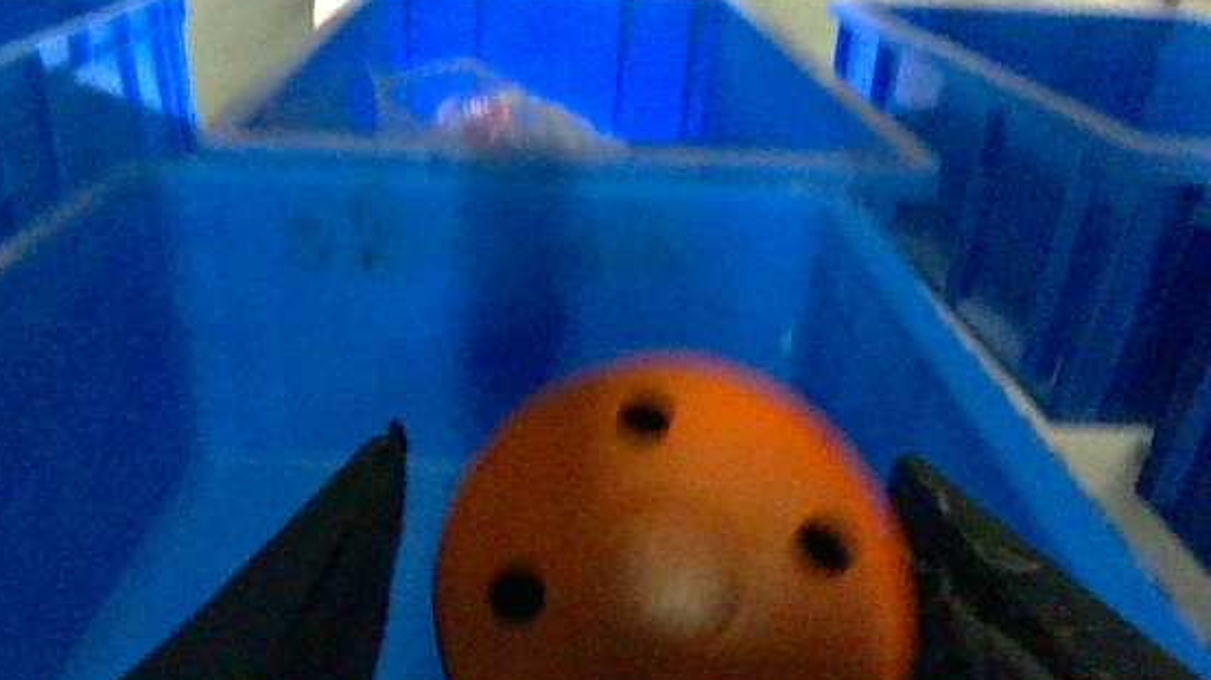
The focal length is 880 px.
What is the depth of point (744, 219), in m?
0.385
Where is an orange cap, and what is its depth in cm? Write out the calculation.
Position in the image: (676, 573)
Edges: (436, 567), (910, 567)
Size in pixels = 910 − 436 = 474 px
True size ≈ 4.2 cm
Distance = focal length × true size ÷ size in pixels = 880 × 4.2 ÷ 474 = 7.8 cm
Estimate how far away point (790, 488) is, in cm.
7.5
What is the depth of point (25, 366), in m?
0.303
